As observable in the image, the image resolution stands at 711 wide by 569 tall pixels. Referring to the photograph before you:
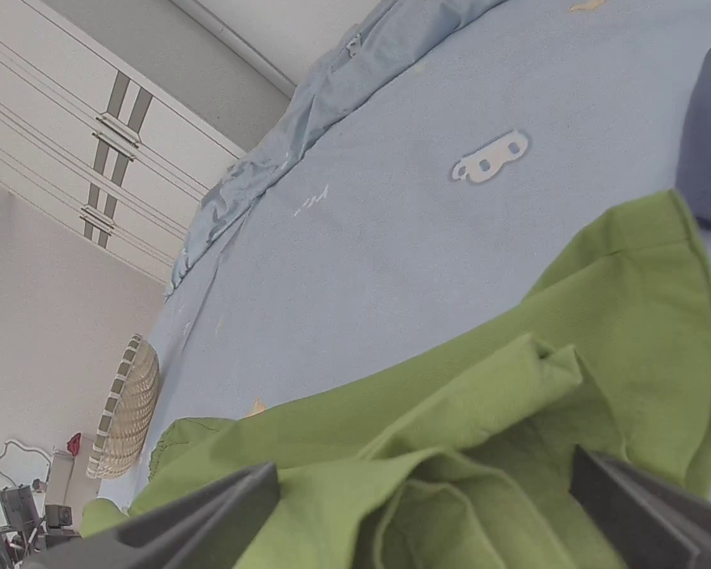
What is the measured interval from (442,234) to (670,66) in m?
0.157

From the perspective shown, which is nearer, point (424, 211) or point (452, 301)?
point (452, 301)

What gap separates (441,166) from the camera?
0.209 meters

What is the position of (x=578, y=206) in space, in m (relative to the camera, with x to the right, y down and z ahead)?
(0.091, -0.034, 0.115)

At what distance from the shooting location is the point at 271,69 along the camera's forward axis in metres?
1.438

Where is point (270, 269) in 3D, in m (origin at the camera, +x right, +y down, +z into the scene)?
(-0.094, -0.016, 0.363)

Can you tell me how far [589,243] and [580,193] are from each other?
41 millimetres

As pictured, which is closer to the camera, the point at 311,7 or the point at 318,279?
the point at 318,279

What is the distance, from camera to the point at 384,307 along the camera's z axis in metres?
0.179

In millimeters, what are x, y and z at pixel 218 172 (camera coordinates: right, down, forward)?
(-614, -492, 1409)

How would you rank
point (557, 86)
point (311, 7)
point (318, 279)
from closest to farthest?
point (557, 86), point (318, 279), point (311, 7)

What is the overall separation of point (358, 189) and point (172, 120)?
1.313 m

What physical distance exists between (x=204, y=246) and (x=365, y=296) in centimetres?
84.9

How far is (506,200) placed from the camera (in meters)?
0.148

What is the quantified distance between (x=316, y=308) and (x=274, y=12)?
1.617 metres

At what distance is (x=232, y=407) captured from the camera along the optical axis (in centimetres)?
26.9

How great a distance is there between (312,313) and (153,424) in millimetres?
420

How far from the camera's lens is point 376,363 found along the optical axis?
0.159 metres

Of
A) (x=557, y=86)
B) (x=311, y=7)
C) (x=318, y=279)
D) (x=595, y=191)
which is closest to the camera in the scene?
(x=595, y=191)

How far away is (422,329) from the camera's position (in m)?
0.148

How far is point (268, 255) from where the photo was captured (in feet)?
1.306

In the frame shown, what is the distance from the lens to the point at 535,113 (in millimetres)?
164

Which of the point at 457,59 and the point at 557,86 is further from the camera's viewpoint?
the point at 457,59
